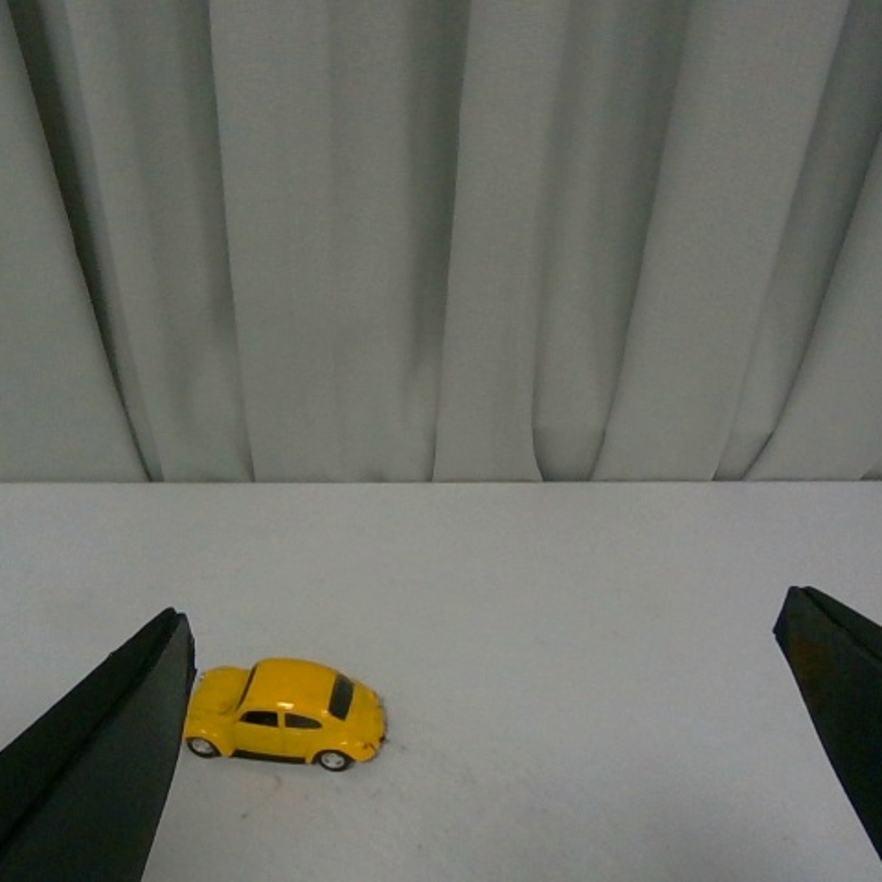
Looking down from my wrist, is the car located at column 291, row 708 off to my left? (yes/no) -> yes
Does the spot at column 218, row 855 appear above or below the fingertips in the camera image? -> below
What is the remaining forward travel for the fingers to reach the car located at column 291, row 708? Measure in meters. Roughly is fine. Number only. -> 0.17
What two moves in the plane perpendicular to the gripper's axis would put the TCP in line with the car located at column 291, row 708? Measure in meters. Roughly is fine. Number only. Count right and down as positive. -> -0.06, 0.22
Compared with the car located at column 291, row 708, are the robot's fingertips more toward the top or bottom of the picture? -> top
